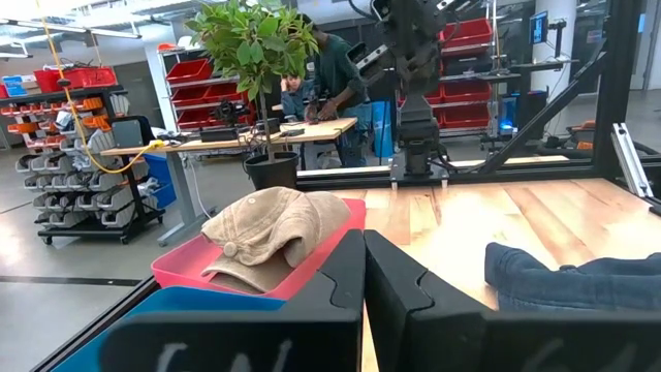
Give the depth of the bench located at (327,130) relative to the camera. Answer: 212 centimeters.
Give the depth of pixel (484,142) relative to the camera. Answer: 344 centimeters.
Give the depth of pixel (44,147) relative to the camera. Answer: 266 centimeters.
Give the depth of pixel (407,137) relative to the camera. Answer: 71 centimeters.
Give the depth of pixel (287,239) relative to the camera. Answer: 35 centimeters.
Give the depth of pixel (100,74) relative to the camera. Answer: 260 centimeters.
